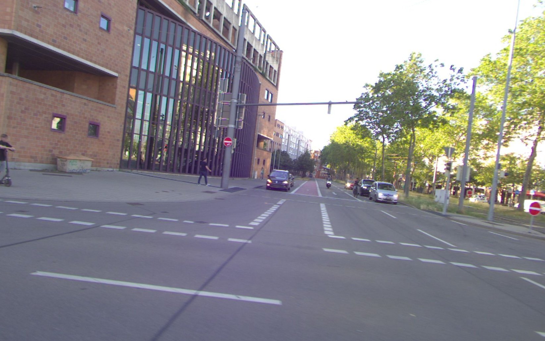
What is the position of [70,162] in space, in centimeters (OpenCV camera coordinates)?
(-1123, -43, 1799)

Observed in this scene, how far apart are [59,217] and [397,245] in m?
8.56

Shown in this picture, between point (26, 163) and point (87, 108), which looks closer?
point (26, 163)

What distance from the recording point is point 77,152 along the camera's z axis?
1986cm

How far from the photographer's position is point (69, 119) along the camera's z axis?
19238 mm

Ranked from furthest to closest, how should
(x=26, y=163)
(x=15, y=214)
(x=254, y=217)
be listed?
(x=26, y=163), (x=254, y=217), (x=15, y=214)

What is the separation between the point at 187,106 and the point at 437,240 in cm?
2189

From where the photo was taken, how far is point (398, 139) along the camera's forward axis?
40.5 m

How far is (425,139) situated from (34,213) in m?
58.6

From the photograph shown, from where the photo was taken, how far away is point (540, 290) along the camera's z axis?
5.88 metres

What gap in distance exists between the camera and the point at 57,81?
2251 centimetres

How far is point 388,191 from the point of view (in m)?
25.7

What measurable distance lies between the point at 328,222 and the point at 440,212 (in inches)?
566

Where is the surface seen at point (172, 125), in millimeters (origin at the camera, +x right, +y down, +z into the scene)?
(-8015, -3444, 26176)

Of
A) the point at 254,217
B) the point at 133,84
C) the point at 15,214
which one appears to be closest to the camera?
the point at 15,214

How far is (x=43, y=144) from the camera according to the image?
58.6 ft

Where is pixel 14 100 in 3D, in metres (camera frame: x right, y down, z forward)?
(-12.95, -3.39, 16.26)

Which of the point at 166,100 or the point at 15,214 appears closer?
the point at 15,214

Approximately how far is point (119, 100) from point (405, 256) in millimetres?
21385

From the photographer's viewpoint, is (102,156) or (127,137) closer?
(102,156)

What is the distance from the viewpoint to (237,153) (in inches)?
1341

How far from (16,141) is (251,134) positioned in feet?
82.1

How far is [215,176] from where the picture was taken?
30.7 meters
